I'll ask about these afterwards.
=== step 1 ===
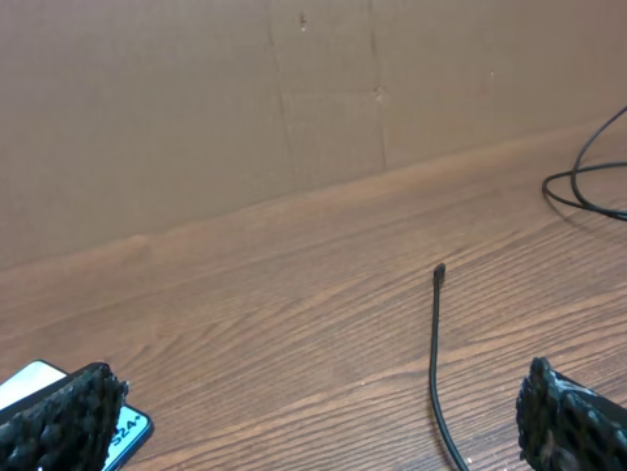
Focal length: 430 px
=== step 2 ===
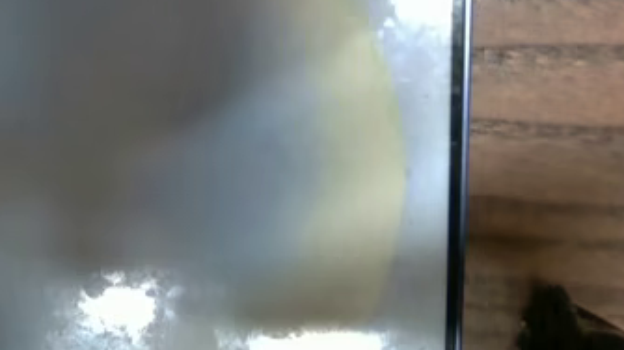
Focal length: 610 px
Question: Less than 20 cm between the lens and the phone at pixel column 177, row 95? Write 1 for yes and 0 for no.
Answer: 1

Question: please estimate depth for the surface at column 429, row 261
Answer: About 9.3 cm.

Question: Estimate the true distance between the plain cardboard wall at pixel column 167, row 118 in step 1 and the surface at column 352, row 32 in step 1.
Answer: About 27.4 cm.

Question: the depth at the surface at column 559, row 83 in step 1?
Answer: About 70.2 cm.

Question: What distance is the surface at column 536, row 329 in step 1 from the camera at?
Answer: About 33.0 cm.

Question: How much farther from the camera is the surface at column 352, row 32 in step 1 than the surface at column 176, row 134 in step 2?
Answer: 49.5 cm.

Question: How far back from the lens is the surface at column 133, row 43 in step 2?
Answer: About 7.7 cm.

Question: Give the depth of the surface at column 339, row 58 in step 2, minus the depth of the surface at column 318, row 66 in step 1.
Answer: -50.3 cm.

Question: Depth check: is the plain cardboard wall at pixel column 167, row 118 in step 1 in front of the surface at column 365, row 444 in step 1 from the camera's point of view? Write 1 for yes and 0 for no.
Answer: 0

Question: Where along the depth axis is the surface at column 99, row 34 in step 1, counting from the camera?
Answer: About 50.0 cm.

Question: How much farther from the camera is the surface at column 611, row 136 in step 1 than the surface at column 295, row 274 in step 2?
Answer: 55.8 cm.

